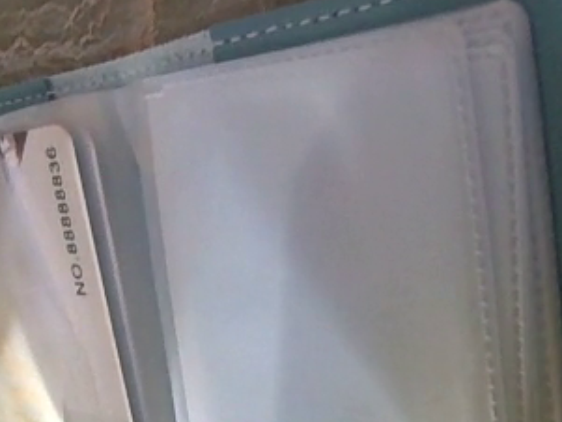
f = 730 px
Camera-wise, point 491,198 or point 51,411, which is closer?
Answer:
Should be point 491,198.
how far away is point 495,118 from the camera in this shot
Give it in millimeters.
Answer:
That's 79 millimetres.
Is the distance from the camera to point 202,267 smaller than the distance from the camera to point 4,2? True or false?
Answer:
true
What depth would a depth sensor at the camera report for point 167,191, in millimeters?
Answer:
Maybe 110 millimetres.
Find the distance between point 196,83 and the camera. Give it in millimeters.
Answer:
That's 105 millimetres.
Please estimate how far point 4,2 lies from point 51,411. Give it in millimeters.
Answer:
That's roughly 78 millimetres.
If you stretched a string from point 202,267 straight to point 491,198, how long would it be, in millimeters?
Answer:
Roughly 45 millimetres.
